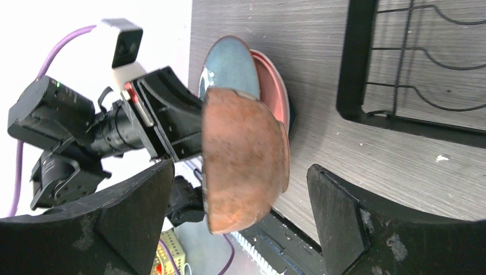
wondering how long the brown bowl at (245, 140) is
I need it in inches. No need to be exact. Digits only.
Answer:
4
depth of the brown bowl at (245, 140)
I need it in inches. No need to be exact. Digits only.
Answer:
7
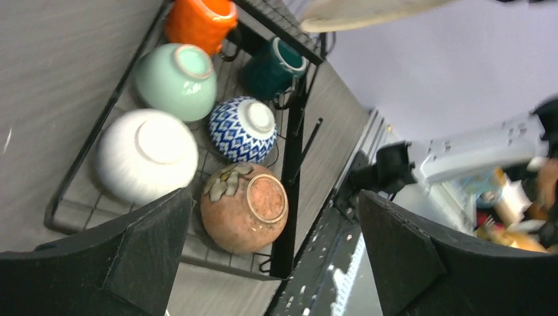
depth of the orange mug at (200, 19)
I need it in inches. No need to be exact. Digits only.
Answer:
16
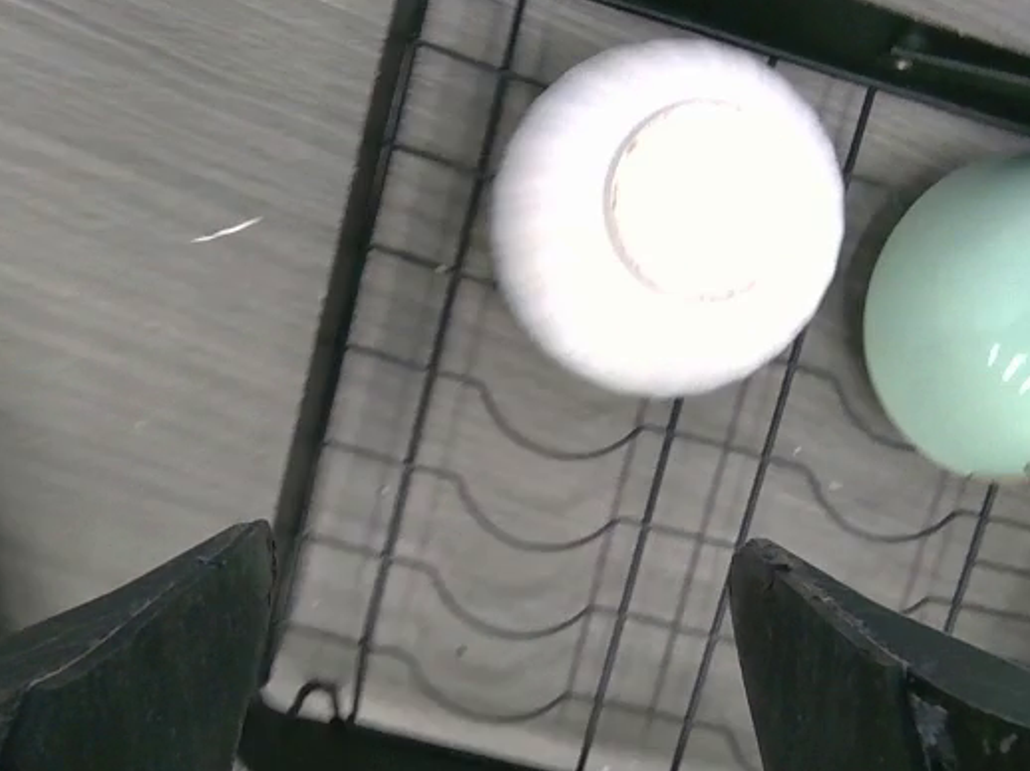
depth of the white bowl
I need it in inches. No need to be exact. Digits only.
Answer:
9
